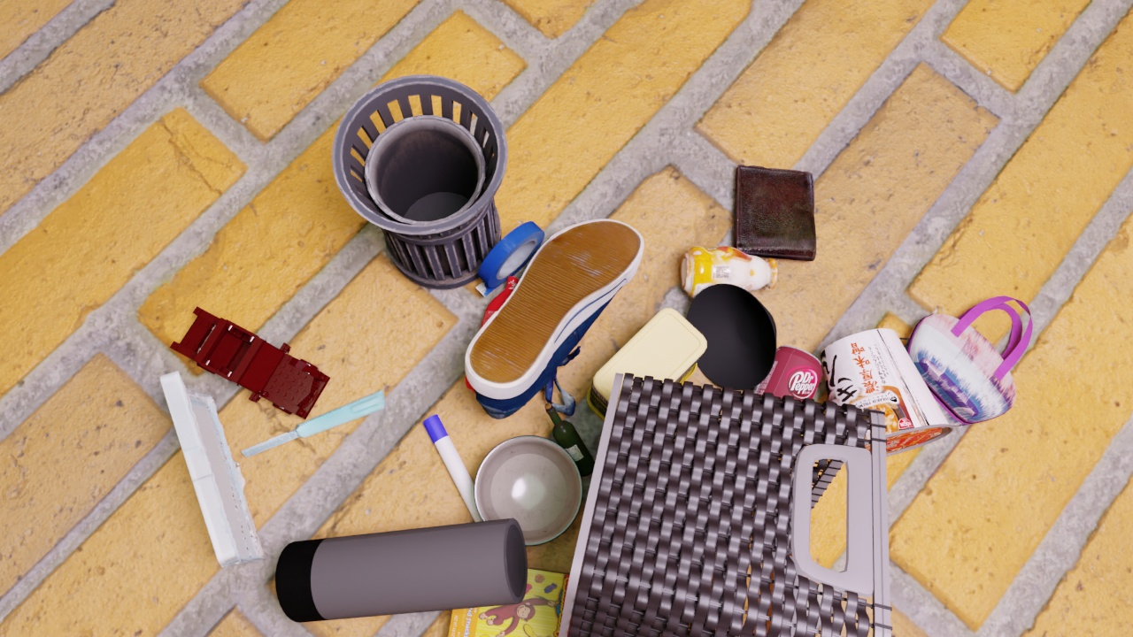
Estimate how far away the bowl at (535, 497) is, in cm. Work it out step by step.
Edges: (528, 435), (528, 545)
Physical size across the line of sight ≈ 12.0 cm
Size in pixels = 545 − 435 = 110 px
Focal length ≈ 810 px
Distance from the camera = focal length × physical size ÷ size in pixels = 810 × 12.0 ÷ 110 = 88.4 cm
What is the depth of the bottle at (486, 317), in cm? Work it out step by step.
Edges: (512, 275), (466, 388)
Physical size across the line of sight ≈ 14.0 cm
Size in pixels = √((512 − 466)² + (388 − 275)²) = 122 px
Distance from the camera = focal length × physical size ÷ size in pixels = 810 × 14.0 ÷ 122 = 93.0 cm
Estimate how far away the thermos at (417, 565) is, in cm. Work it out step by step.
Edges: (275, 586), (527, 560)
Physical size across the line of sight ≈ 25.7 cm
Size in pixels = √((527 − 275)² + (586 − 560)²) = 253 px
Distance from the camera = focal length × physical size ÷ size in pixels = 810 × 25.7 ÷ 253 = 82.3 cm
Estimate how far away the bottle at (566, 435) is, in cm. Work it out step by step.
Edges: (544, 406), (592, 469)
Physical size across the line of sight ≈ 8.7 cm
Size in pixels = √((592 − 544)² + (469 − 406)²) = 79 px
Distance from the camera = focal length × physical size ÷ size in pixels = 810 × 8.7 ÷ 79 = 89.2 cm
